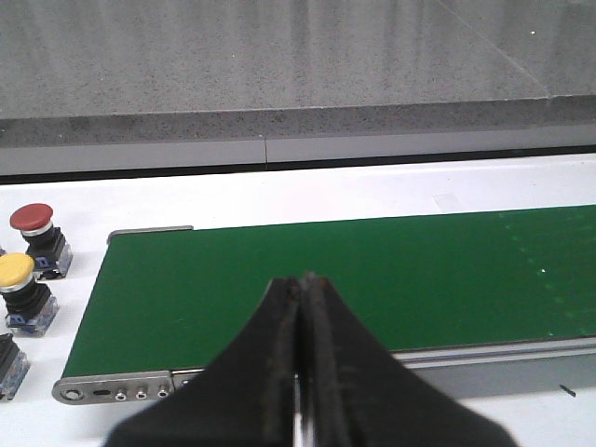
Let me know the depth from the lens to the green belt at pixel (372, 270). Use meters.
~0.393 m
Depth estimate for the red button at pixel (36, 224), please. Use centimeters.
~44.0 cm
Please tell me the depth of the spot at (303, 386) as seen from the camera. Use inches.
~3.9 in
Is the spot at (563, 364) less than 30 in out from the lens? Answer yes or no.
yes
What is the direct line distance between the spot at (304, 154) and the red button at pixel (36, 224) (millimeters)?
~336 mm
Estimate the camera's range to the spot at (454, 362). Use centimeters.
~33.8 cm
